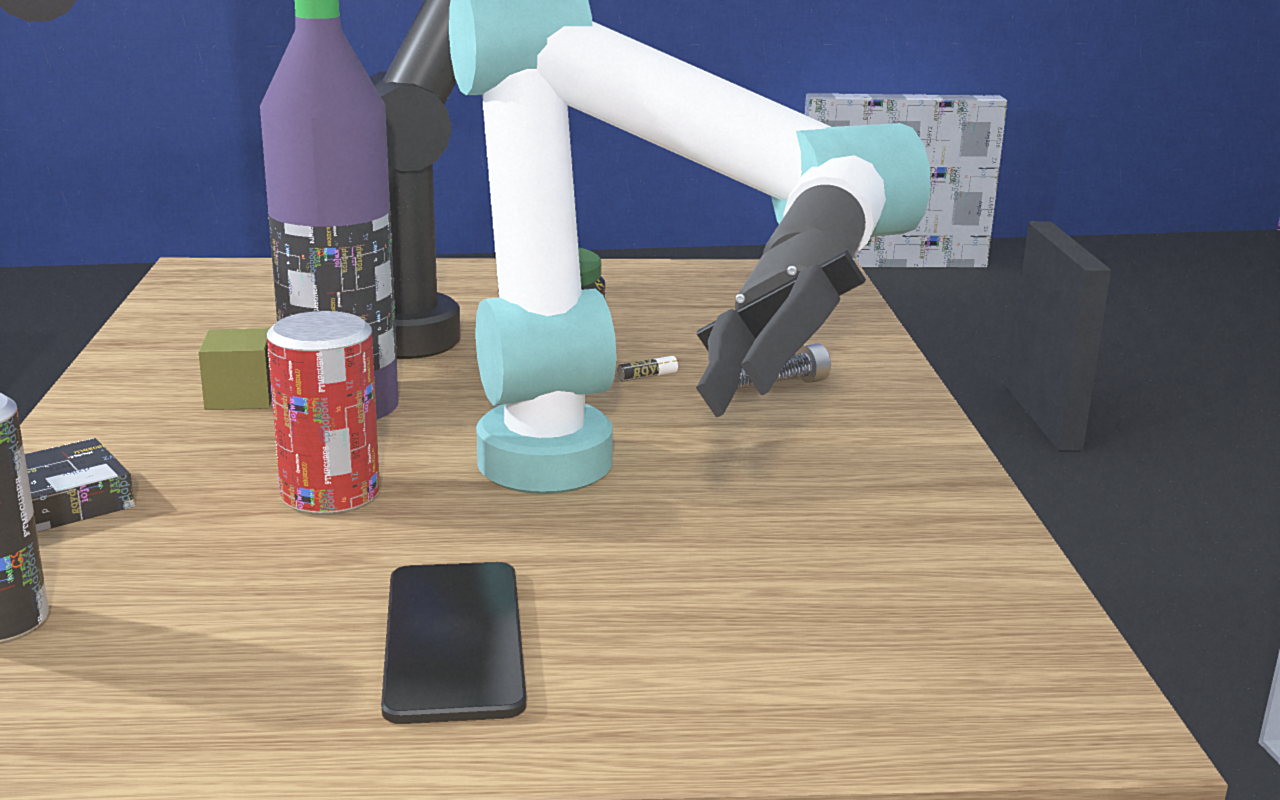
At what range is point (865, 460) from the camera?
40.73 inches

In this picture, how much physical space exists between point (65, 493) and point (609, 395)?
0.418 meters

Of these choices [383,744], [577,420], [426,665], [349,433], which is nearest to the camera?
[383,744]

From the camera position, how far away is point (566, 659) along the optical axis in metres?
0.783

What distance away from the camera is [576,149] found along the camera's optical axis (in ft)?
12.008

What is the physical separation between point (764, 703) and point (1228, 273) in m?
3.340

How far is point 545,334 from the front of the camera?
0.941m

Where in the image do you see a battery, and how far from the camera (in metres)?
(647,368), 1.167 metres

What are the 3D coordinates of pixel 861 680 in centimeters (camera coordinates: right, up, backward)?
(12.0, -15.2, -77.1)

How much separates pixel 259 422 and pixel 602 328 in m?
0.295

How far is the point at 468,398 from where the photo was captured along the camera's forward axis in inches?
44.30

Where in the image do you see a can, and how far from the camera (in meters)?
[324,411], 0.903 meters

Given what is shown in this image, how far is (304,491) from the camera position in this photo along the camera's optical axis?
92.5 centimetres

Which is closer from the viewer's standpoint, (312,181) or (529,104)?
(529,104)

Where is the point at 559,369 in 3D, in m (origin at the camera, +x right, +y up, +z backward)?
(-0.054, 0.020, -0.947)

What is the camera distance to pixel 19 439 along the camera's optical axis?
762 mm

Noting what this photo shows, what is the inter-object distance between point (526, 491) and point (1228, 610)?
1511 mm

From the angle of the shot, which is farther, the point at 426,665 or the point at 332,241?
the point at 332,241

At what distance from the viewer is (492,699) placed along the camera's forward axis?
732mm
